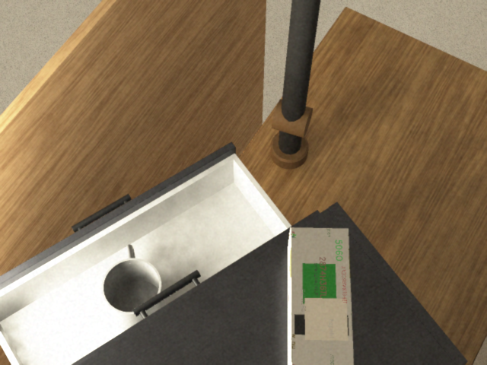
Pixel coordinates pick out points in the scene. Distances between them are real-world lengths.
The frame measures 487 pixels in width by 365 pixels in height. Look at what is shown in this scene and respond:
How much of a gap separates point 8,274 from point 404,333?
568mm

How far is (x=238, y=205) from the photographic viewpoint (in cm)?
135.8

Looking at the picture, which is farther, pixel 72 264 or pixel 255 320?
pixel 72 264

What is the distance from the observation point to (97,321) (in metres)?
1.27

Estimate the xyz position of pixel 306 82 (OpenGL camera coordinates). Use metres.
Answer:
(0.110, 0.175, -1.455)

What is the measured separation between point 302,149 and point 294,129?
11.1cm

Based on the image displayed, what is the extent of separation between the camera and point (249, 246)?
1324mm

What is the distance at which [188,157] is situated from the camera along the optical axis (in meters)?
2.07

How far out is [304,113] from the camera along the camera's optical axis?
1.54 meters

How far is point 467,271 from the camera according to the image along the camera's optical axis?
5.143ft

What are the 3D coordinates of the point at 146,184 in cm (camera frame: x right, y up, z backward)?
(-22.2, -0.4, -190.2)

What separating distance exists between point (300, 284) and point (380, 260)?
5.51 inches

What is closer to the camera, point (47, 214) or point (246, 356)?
point (246, 356)

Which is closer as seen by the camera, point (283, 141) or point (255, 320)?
point (255, 320)

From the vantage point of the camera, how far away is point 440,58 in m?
1.80

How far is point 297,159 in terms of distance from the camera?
164.4cm

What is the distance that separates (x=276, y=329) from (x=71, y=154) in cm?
63.1
